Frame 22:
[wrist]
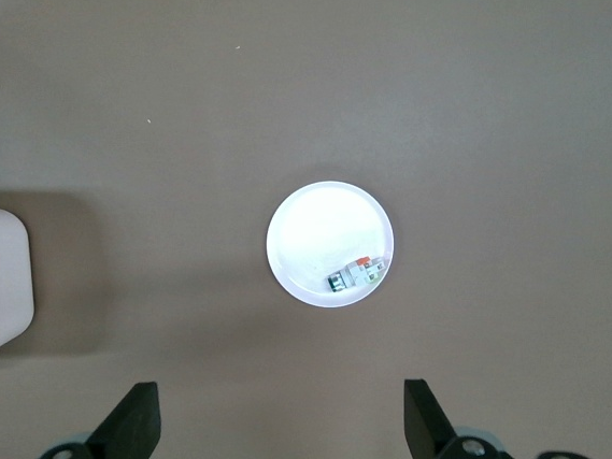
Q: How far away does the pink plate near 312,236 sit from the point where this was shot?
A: I'd estimate 0.617m.
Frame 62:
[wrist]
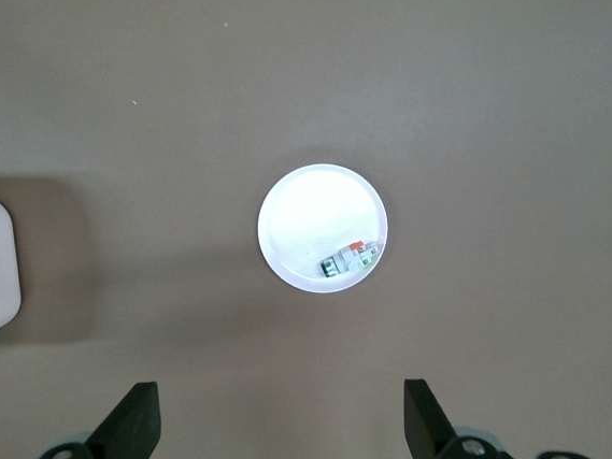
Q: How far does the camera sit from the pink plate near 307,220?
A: Roughly 0.604m.
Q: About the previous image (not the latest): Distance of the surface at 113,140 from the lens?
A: It's about 0.616m away.
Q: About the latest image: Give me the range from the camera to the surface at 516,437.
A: The camera is 0.650m from the surface at 516,437.
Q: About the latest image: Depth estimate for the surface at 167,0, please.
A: Close to 0.573m.
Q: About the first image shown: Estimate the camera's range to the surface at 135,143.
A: Its depth is about 0.616m.
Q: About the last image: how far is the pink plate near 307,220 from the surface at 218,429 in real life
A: It comes to 0.363m.
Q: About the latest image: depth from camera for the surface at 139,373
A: 0.641m, roughly.
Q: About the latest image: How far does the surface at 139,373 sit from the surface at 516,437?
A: Roughly 0.603m.
